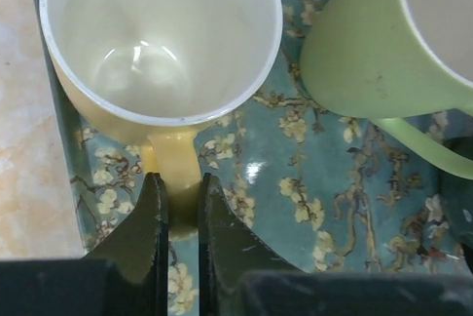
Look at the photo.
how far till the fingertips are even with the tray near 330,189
Approx. 5.4 cm
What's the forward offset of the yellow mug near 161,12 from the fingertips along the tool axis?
Approx. 8.1 cm
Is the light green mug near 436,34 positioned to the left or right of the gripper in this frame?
Right
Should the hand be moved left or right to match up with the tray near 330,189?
Right
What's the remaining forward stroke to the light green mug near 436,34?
Approx. 10.7 cm
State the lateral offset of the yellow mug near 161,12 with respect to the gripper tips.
Left 1.2 cm
